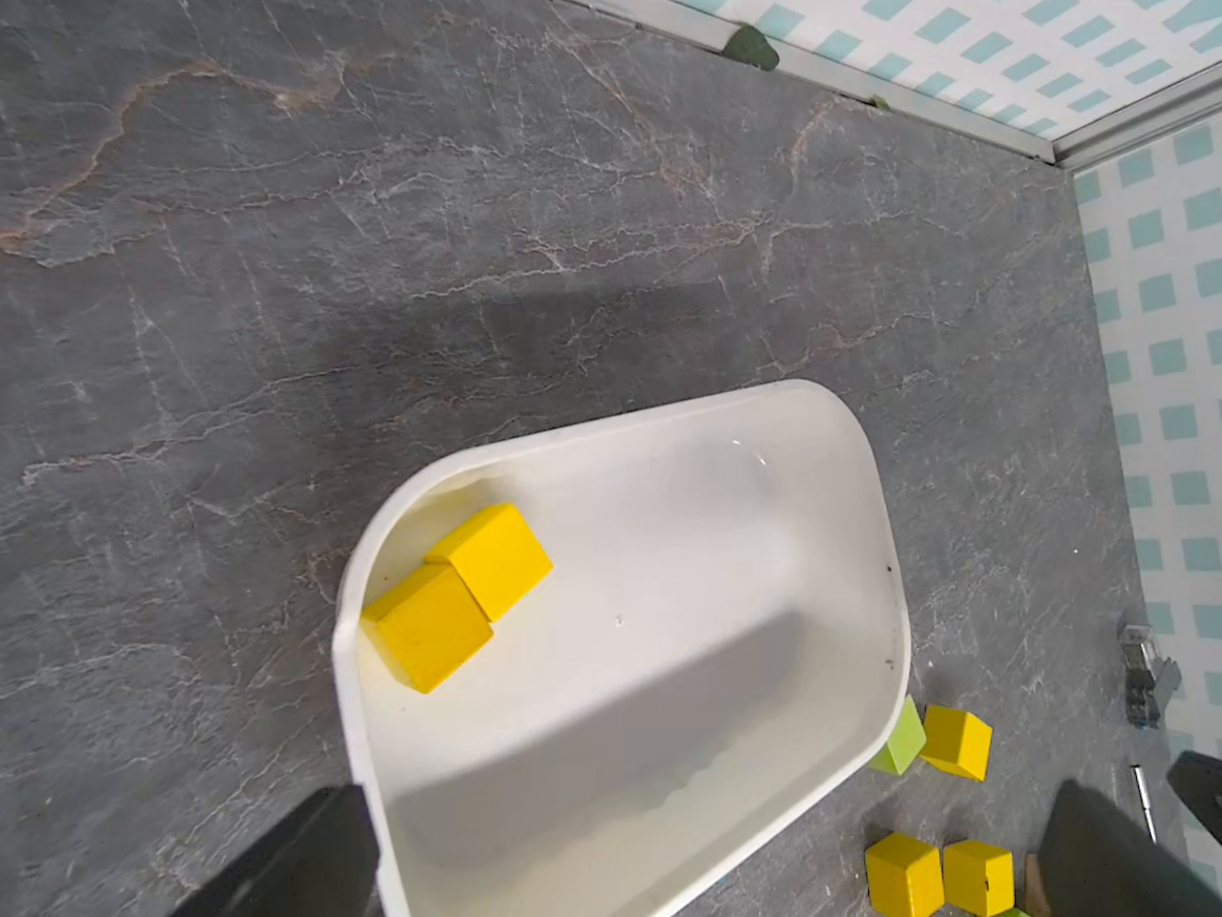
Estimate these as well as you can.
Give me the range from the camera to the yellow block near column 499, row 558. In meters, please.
0.260 meters.
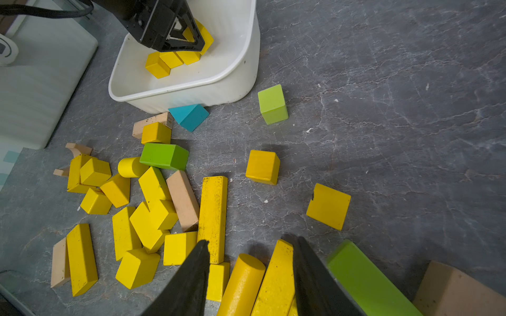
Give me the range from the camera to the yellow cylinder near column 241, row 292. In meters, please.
0.166 meters.
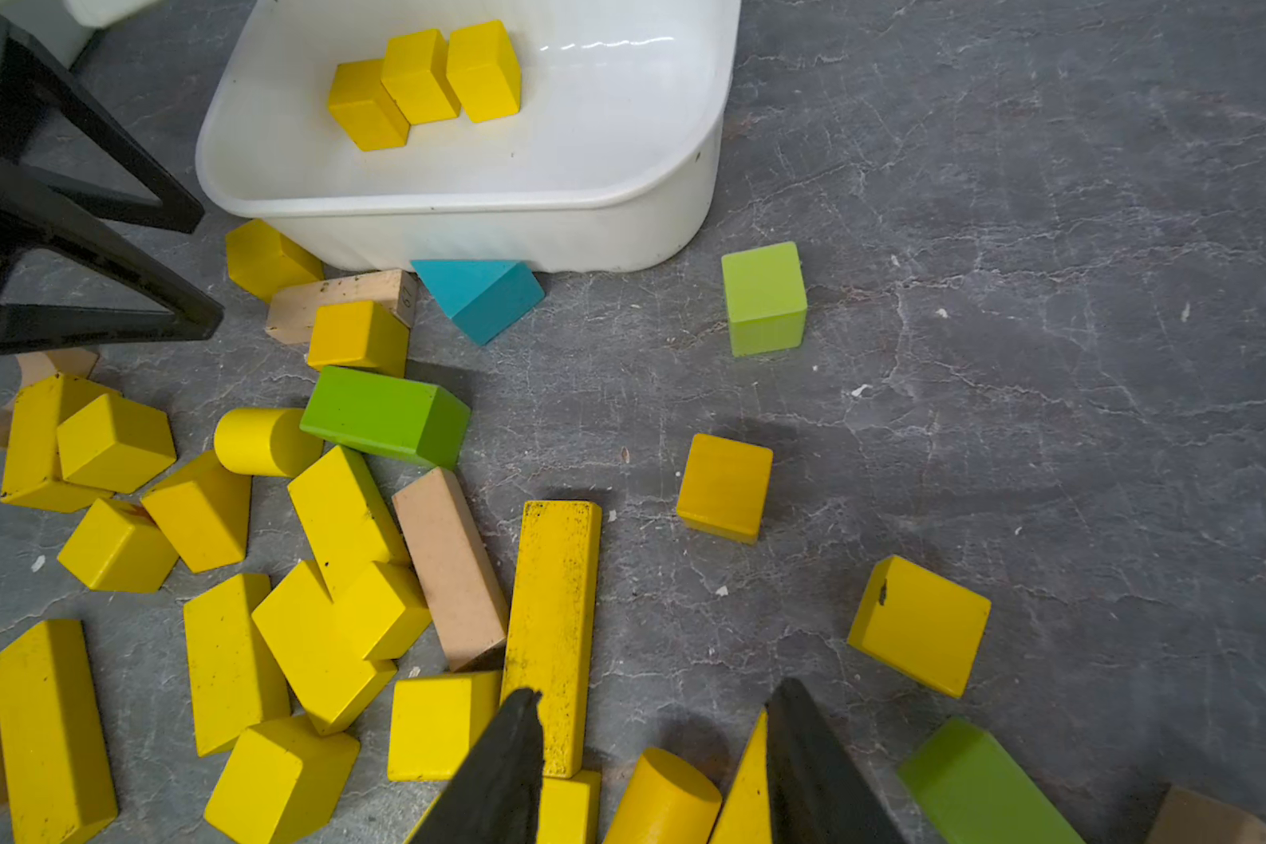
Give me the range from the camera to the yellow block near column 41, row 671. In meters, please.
0.236 meters.
